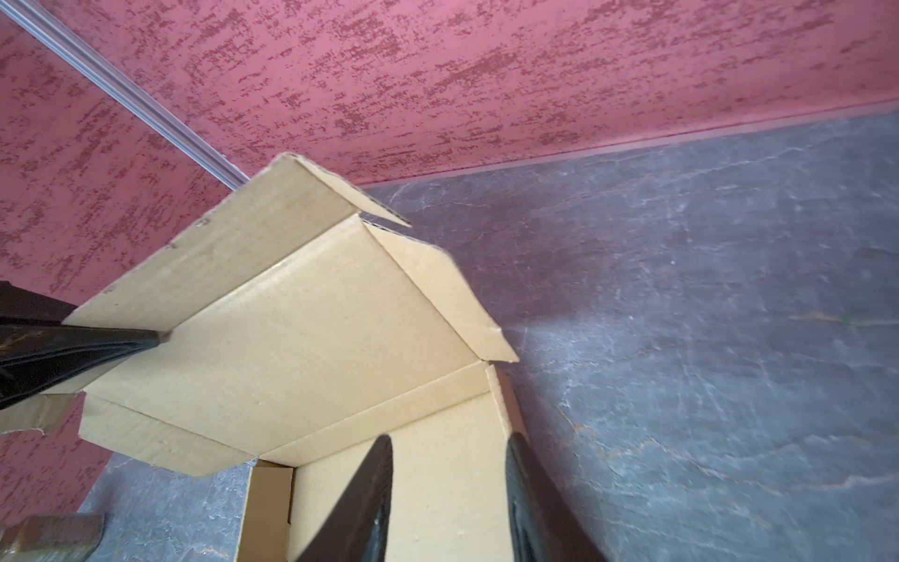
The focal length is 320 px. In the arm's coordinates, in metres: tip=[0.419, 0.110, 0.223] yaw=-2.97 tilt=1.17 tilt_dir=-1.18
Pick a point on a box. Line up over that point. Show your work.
Box: pixel (335, 338)
Going straight down, the gripper lands at: (564, 496)
Offset right in the image ≈ -0.112 m
Offset up in the image ≈ 0.084 m
Image right, in the arm's axes = (cos(yaw), sin(yaw)) = (cos(-2.97), sin(-2.97)) = (-0.985, -0.171)
Image up, in the arm's axes = (-sin(yaw), cos(yaw)) = (0.171, -0.985)
Move = offset right · image right + offset up · image up = -0.112 · (-0.985, -0.171) + 0.084 · (0.171, -0.985) = (0.125, -0.064) m
New position = tip + move = (0.419, 0.110) + (0.125, -0.064) = (0.544, 0.046) m
Length of the move = √(0.125² + (-0.064)²) = 0.140 m
Already lined up (within 0.02 m)? 0.140 ≥ 0.02, so no
